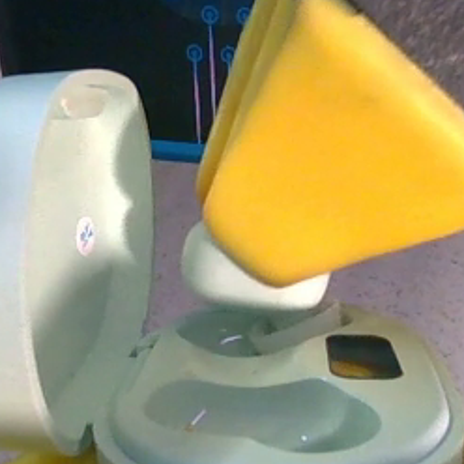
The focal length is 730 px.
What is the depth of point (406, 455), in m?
0.07
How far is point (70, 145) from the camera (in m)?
0.09
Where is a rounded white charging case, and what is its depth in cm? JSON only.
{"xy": [281, 446], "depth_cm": 6.7}
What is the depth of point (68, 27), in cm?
76.0
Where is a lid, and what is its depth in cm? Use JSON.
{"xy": [15, 352], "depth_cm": 5.8}
